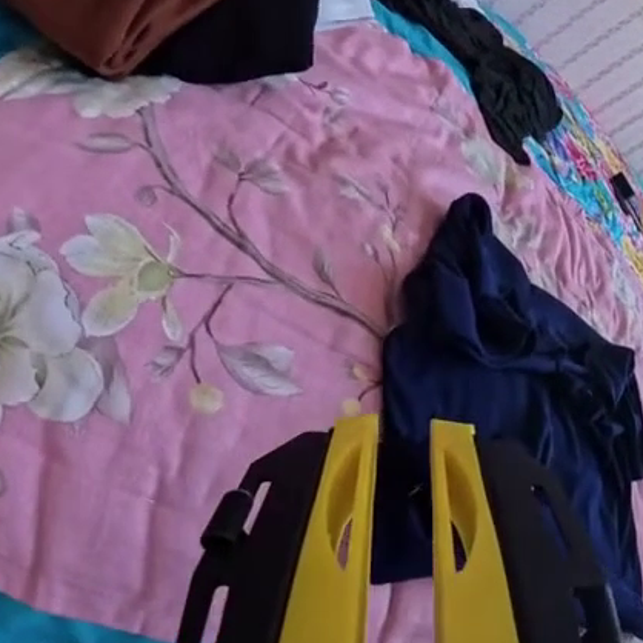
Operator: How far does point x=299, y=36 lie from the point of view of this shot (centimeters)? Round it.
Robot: 38 centimeters.
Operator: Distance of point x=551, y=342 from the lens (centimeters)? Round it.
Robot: 45 centimeters.
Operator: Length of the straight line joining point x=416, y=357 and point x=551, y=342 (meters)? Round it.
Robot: 0.23 meters.
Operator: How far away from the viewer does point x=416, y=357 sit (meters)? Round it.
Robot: 0.33 meters.
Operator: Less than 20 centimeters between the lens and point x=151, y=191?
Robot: No.
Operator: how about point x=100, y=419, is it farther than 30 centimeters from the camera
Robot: No.
